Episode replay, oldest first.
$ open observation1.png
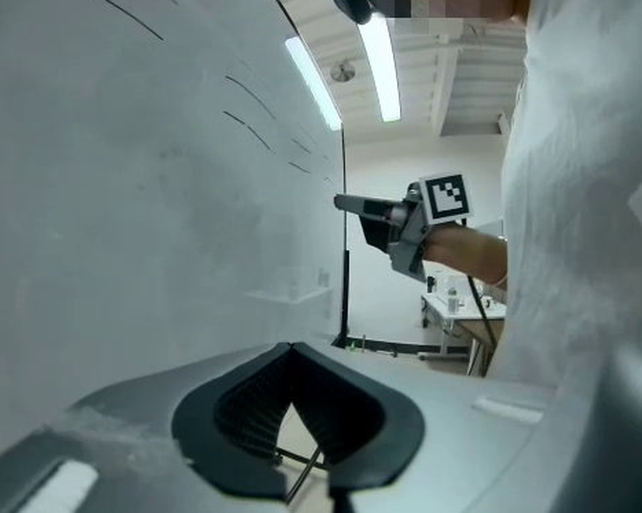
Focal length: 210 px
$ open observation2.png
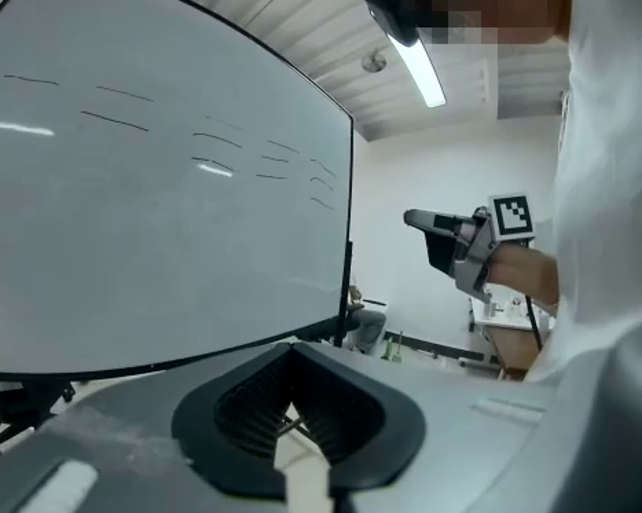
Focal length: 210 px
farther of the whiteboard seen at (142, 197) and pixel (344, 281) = pixel (344, 281)
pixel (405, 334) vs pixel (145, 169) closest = pixel (145, 169)
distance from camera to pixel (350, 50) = 141 cm
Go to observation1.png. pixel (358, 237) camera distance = 265 cm
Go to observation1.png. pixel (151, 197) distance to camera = 12 cm
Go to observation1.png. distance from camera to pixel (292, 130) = 36 cm
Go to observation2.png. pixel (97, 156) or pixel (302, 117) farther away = pixel (302, 117)
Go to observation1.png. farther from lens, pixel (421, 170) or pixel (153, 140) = pixel (421, 170)
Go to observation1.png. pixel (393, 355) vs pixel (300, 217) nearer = pixel (300, 217)
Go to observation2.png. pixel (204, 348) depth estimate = 41 cm
